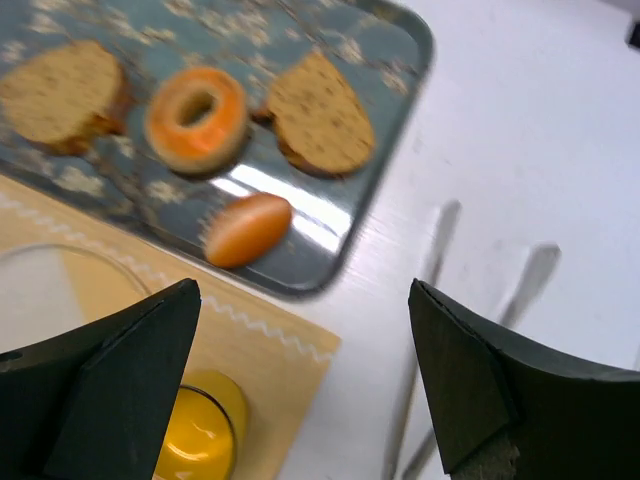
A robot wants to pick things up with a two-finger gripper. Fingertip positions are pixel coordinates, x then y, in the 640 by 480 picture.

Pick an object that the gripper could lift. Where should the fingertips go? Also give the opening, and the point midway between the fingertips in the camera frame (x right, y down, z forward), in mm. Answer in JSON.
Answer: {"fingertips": [[222, 204], [276, 259]], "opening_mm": 69, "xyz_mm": [-63, -13, 348]}

